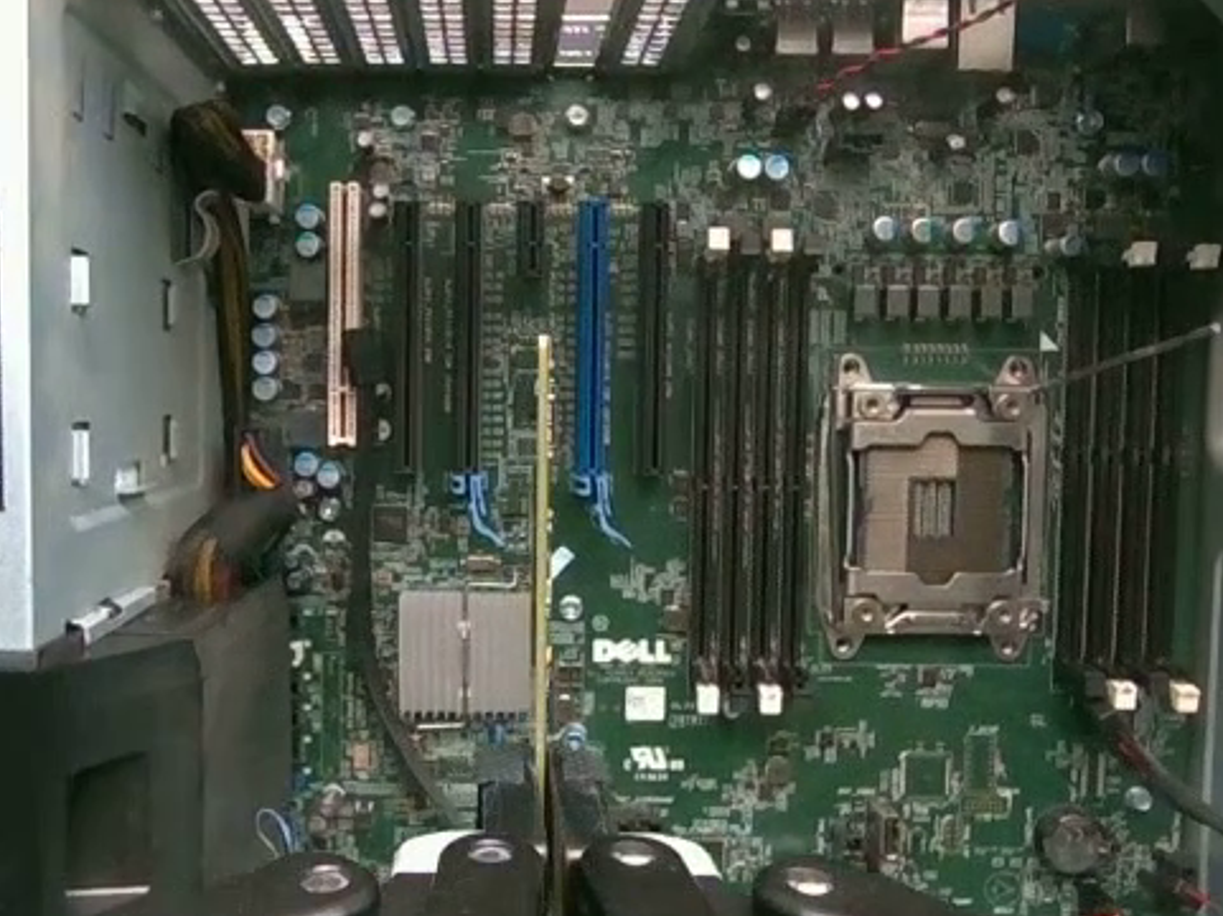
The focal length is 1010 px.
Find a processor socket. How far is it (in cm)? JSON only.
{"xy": [931, 469], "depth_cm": 33.3}
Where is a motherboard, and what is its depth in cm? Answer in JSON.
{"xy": [870, 477], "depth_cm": 33.4}
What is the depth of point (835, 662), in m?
0.340
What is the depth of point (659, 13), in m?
0.278
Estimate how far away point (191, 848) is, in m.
0.226
